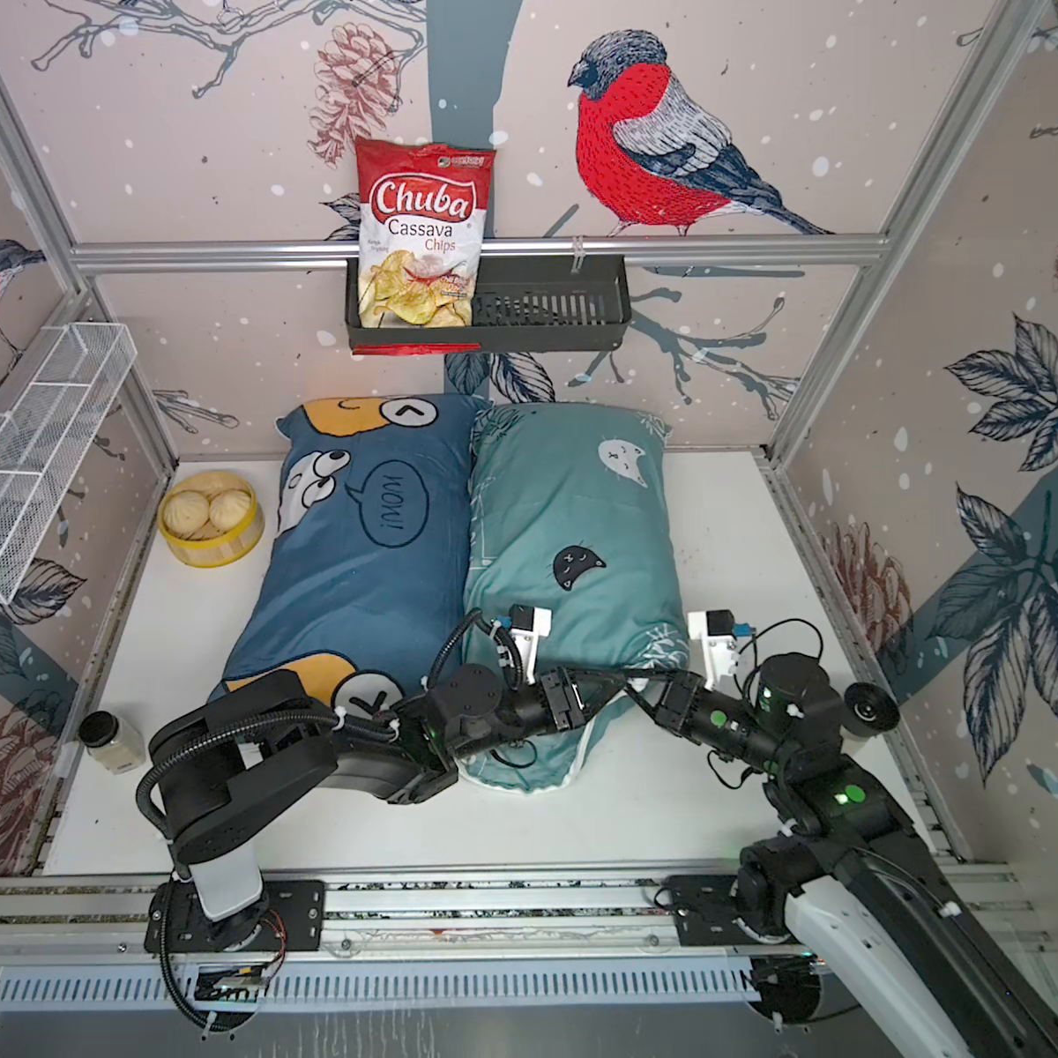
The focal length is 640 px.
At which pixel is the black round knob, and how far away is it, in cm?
(866, 709), 78.9 cm
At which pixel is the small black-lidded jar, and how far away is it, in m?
(100, 726), 0.798 m
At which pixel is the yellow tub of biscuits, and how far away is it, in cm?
(208, 519), 108.6 cm
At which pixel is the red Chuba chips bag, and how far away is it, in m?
(425, 210), 0.842 m
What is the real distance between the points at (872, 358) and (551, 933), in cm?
94.7
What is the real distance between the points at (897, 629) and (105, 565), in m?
1.287
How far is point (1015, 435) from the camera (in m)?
0.744
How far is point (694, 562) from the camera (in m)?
1.077
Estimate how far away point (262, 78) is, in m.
0.808
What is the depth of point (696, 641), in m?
0.712
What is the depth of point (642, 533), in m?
0.918
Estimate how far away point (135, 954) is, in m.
0.728
